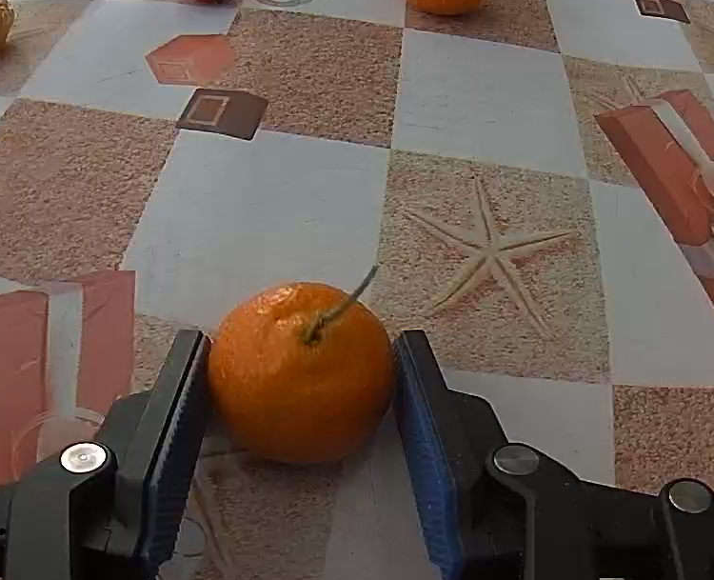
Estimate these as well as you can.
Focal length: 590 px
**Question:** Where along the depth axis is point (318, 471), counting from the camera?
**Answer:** 4.7 inches

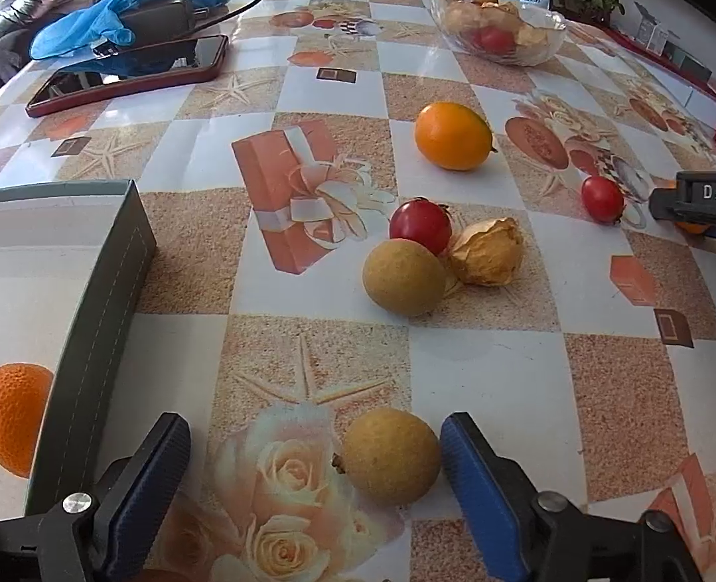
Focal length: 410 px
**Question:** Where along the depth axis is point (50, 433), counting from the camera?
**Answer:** 3.0 inches

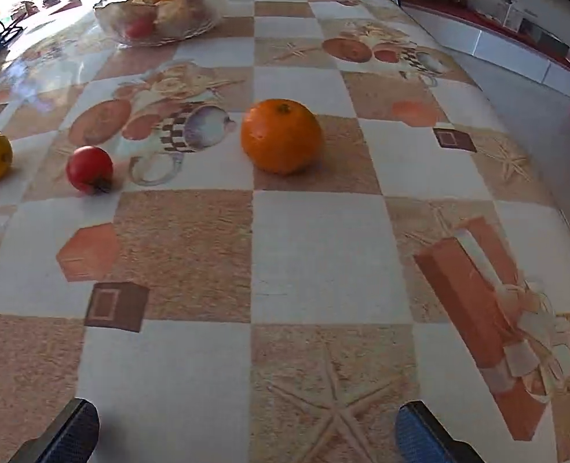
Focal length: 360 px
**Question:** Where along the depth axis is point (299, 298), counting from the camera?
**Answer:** 5.2 inches

